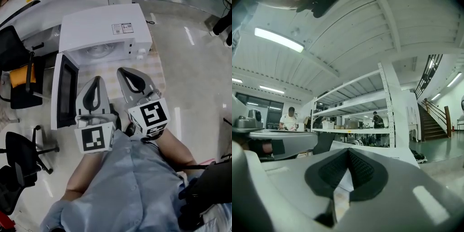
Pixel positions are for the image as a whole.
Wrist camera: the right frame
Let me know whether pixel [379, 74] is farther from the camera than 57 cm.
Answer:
Yes.
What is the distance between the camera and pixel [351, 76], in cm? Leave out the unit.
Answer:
200.7
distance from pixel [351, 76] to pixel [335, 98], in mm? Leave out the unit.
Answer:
912
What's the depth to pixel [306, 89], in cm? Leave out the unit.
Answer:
303.6
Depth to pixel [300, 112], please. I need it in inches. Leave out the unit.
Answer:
169.0
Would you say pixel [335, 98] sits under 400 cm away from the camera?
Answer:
Yes.
